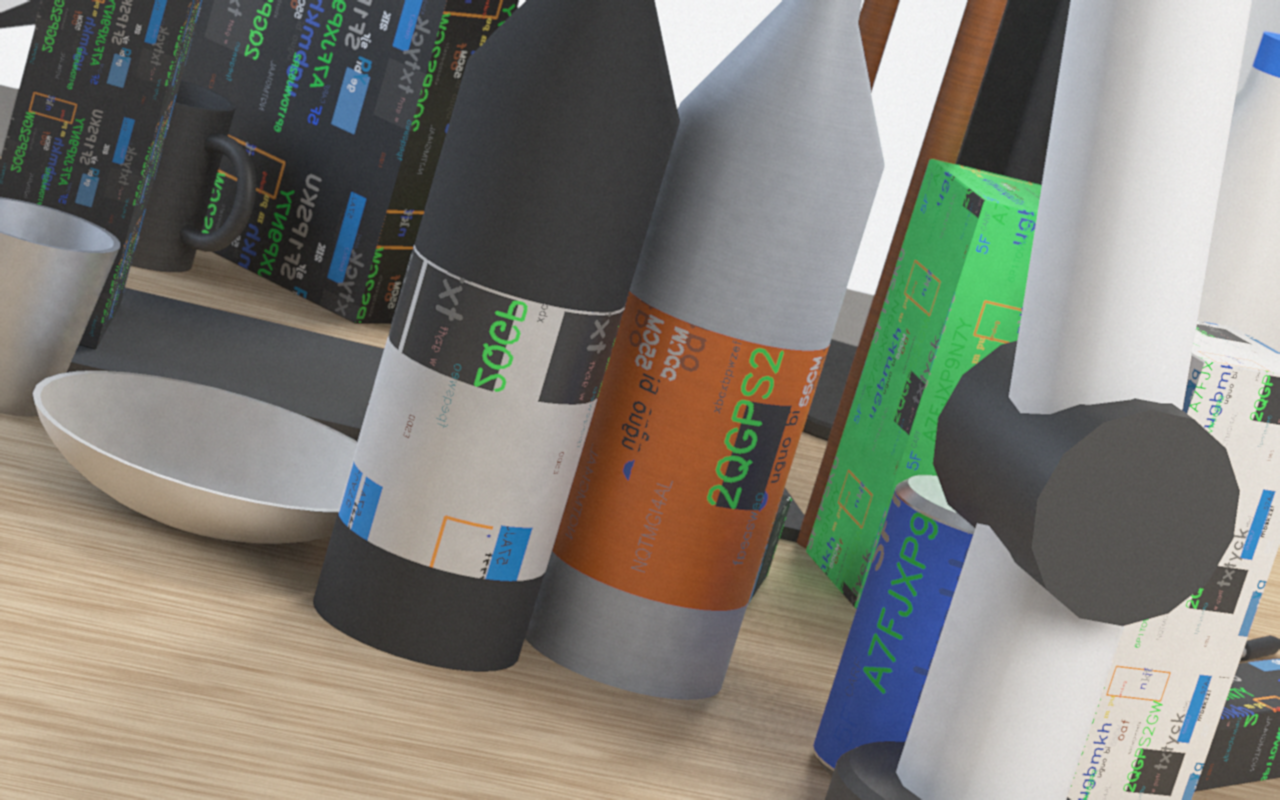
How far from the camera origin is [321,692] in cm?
155.3

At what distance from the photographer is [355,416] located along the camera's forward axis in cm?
192.7

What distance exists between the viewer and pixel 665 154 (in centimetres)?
160.1

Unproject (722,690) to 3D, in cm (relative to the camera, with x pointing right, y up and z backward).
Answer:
(3.5, -12.2, -170.4)

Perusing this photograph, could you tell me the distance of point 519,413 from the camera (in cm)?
159.9

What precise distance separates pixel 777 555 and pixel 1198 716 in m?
0.289

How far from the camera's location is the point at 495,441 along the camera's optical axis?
1600 mm

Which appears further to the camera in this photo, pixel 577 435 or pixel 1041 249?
pixel 577 435

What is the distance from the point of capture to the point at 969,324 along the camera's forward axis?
6.084 ft

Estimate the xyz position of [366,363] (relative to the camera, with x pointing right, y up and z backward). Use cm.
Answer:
(-13.7, 1.8, -203.1)

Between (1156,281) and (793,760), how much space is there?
0.287 metres

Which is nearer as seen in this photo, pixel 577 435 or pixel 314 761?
pixel 314 761

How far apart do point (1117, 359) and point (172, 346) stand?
625 mm

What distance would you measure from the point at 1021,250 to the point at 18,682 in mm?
579

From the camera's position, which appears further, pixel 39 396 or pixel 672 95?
pixel 39 396

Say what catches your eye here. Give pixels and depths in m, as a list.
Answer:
- bowl (199, 454): 1.784 m

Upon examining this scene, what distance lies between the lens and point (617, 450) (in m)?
1.653

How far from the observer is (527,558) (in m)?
1.627
